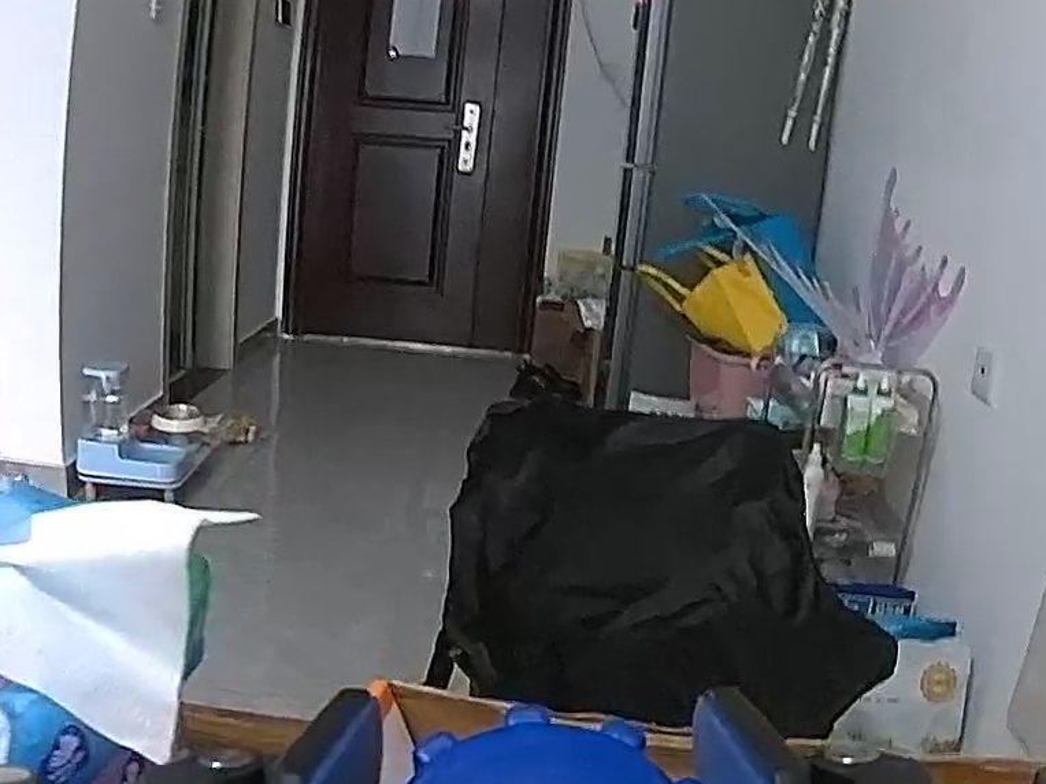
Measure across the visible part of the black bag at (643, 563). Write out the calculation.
Real span ≈ 51.4 cm
Endpoints: (452, 531), (837, 597)
Span in the image = √((837 − 452)² + (597 − 531)²) = 391 px
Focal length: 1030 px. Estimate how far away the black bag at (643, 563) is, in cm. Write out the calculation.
Depth = focal length × real span ÷ span in the image = 1030 × 51.4 ÷ 391 = 135.4 cm
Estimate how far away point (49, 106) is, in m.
2.22
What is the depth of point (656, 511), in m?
1.43
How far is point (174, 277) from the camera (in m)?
3.35
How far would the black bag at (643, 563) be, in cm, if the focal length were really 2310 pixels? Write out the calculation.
Depth = focal length × real span ÷ span in the image = 2310 × 51.4 ÷ 391 = 303.7 cm
